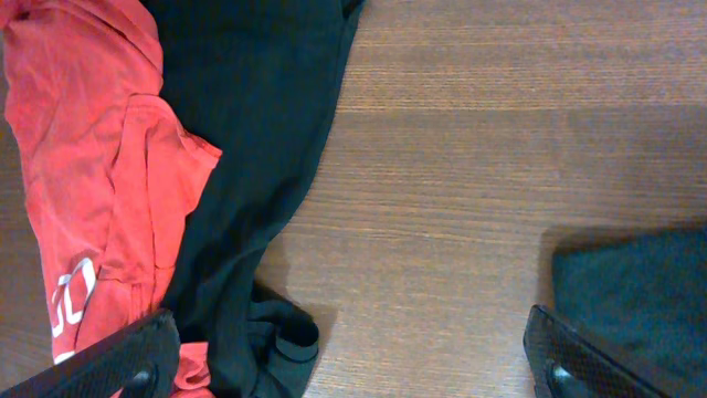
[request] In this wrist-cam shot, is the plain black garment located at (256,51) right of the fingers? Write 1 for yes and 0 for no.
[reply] 0
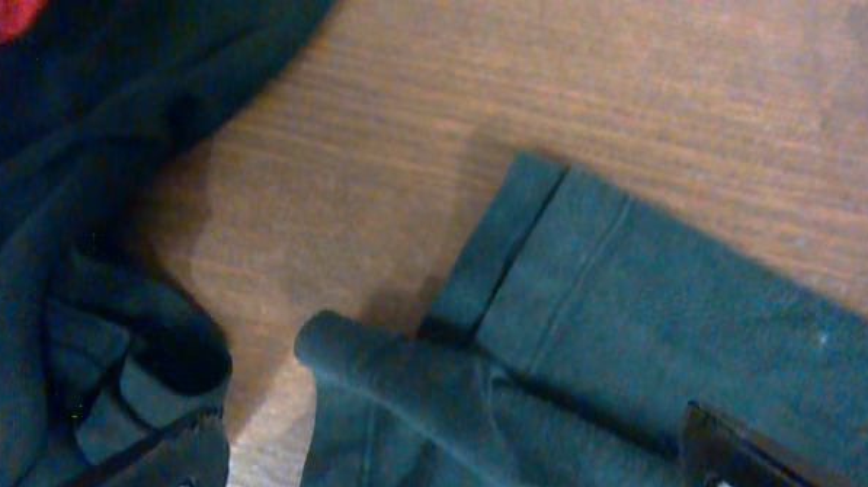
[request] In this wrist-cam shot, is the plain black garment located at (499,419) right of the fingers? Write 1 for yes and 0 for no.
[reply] 1
